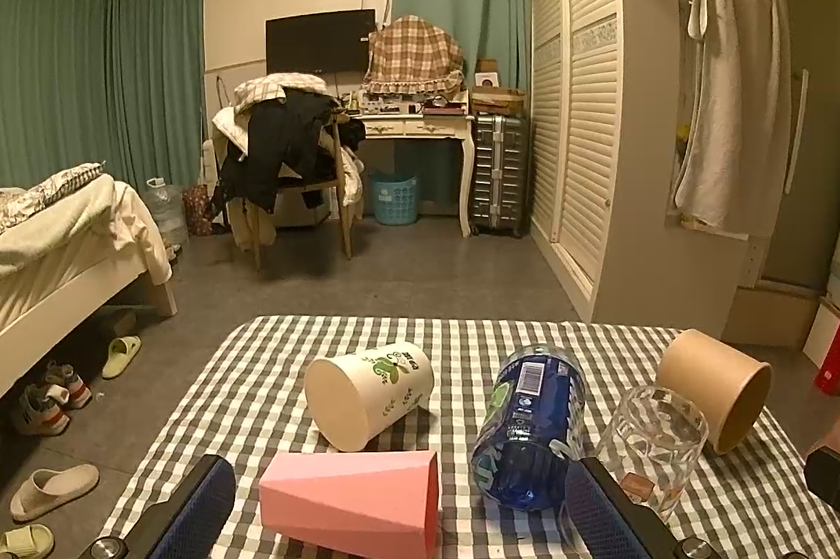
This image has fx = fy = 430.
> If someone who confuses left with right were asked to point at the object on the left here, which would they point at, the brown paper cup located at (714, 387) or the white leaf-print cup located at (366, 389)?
The brown paper cup.
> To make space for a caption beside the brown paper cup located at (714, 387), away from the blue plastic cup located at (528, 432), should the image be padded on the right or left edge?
Right.
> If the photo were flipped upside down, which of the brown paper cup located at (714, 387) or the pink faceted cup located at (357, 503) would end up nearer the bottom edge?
The brown paper cup.
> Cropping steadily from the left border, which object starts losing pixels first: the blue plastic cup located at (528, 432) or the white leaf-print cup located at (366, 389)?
The white leaf-print cup.
